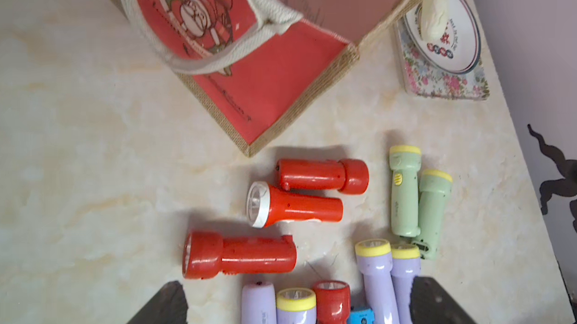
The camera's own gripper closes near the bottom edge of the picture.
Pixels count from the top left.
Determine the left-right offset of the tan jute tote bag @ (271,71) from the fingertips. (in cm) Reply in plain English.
The off-center distance of the tan jute tote bag @ (271,71) from the gripper centerline is 2.1 centimetres to the left.
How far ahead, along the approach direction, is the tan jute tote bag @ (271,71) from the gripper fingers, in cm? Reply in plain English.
The approach depth from the fingertips to the tan jute tote bag @ (271,71) is about 18.6 centimetres.
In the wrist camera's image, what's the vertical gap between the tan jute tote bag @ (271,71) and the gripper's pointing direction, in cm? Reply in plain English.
Seen from the wrist camera, the tan jute tote bag @ (271,71) sits off the gripper axis vertically, at 1.0 centimetres up.
